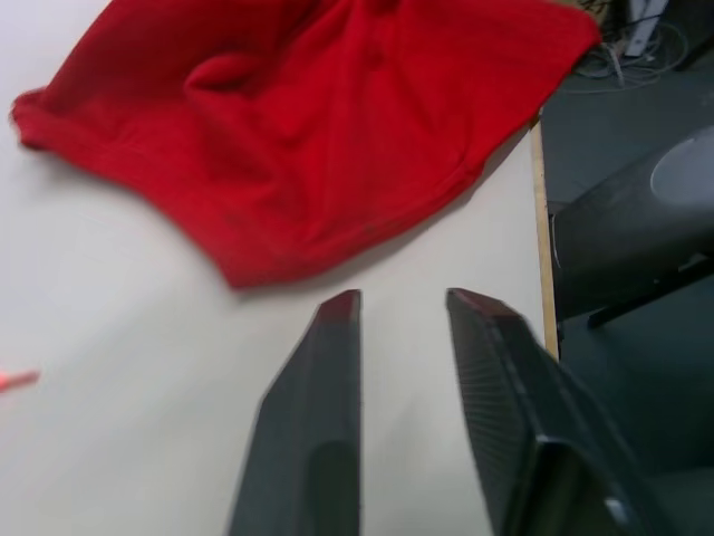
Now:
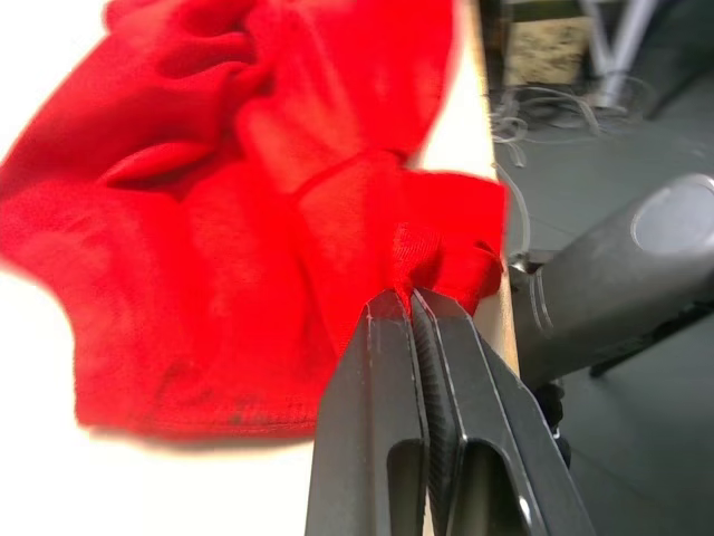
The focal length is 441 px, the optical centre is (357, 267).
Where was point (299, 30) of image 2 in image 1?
out of view
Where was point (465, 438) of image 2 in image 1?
on the gripper
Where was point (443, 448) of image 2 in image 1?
on the gripper
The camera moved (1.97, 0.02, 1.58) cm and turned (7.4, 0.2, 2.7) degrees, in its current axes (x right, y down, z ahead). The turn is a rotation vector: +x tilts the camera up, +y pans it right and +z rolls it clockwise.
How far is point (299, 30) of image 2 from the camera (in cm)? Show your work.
Match in image 1: out of view, so can't triangulate
Depth: about 19.1 cm
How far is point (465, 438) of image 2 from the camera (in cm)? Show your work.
Match in image 1: it moves with the camera, so can't triangulate
Depth: about 5.8 cm
